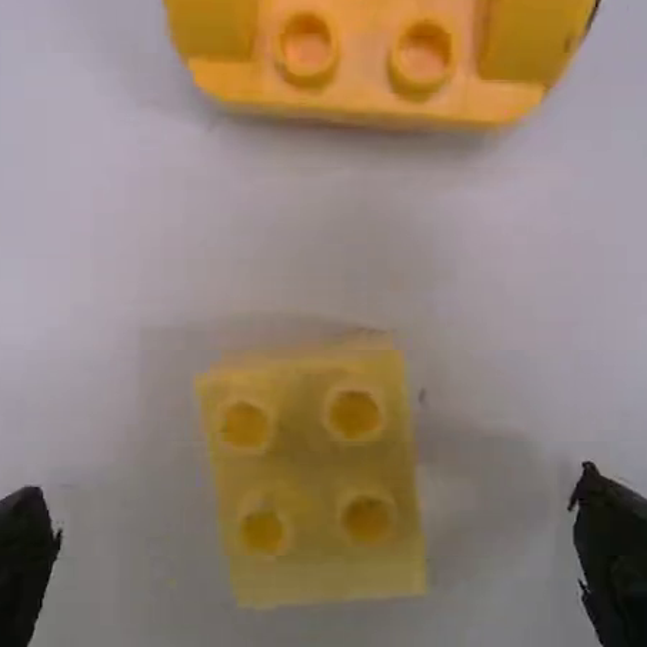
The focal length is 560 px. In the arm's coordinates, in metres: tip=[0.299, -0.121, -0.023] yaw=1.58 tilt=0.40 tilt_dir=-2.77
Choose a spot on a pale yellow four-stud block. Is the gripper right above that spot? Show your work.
Pale yellow four-stud block: at (312, 462)
Where the gripper would land: (313, 512)
Gap right in the image ≈ 0.001 m
Gap up in the image ≈ 0.012 m
Image right, in the arm's axes = (cos(yaw), sin(yaw)) = (cos(1.58), sin(1.58)) = (-0.009, 1.000)
Image up, in the arm's axes = (-sin(yaw), cos(yaw)) = (-1.000, -0.009)
Move = gap right · image right + gap up · image up = 0.001 · (-0.009, 1.000) + 0.012 · (-1.000, -0.009) = (-0.012, 0.001) m
Target = tip + move = (0.299, -0.121) + (-0.012, 0.001) = (0.287, -0.120) m
Distance to move = √((-0.012)² + 0.001²) = 0.012 m
Lined up (within 0.02 m)? 0.012 < 0.02, so yes
